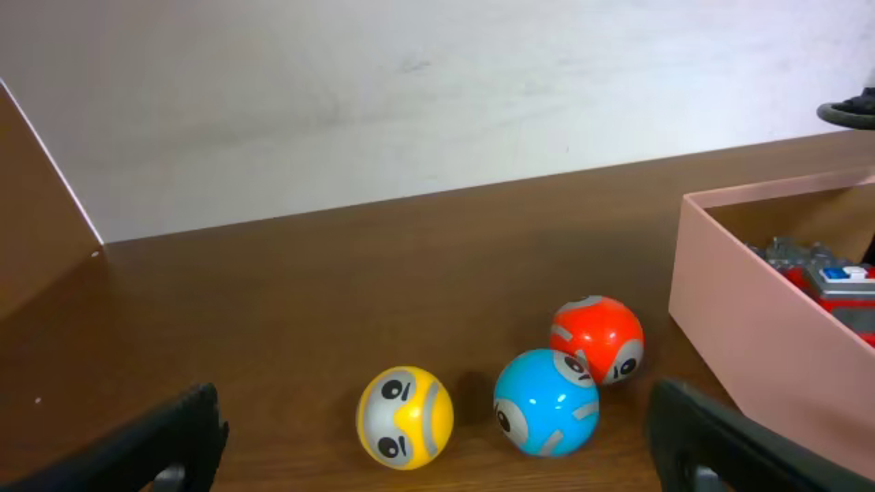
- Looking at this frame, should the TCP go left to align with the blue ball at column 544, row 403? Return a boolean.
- False
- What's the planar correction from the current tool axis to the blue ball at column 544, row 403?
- 0.056 m to the right, 0.104 m down
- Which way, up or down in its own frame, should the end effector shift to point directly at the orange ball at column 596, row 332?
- Down
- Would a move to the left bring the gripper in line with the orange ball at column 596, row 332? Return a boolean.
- False
